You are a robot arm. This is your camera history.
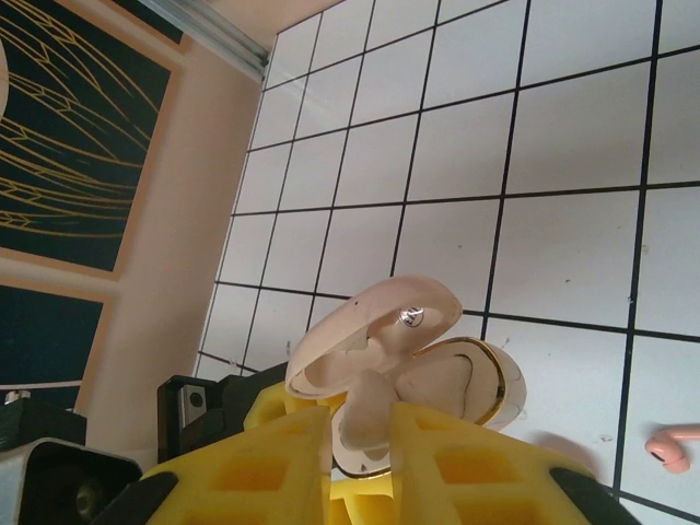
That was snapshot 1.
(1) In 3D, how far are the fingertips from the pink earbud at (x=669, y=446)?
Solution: 251 mm.
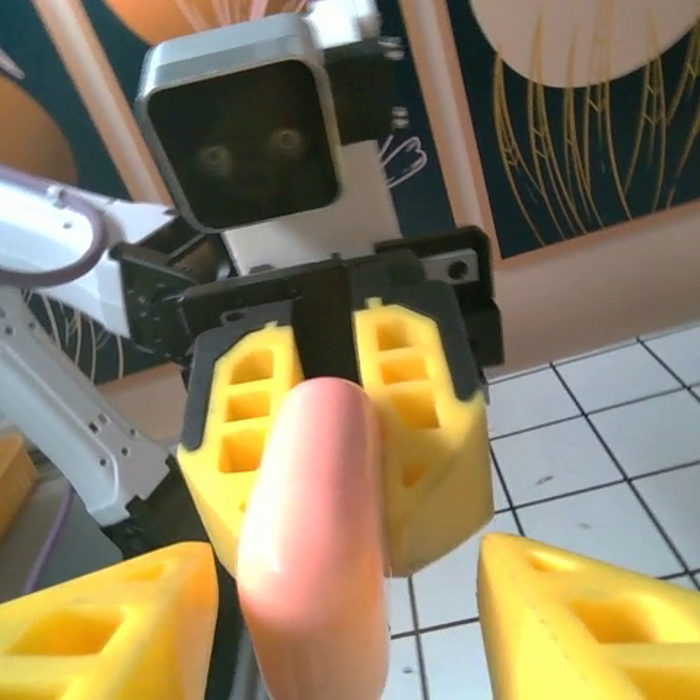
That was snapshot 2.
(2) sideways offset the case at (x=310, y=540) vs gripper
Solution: Left: 5 mm.
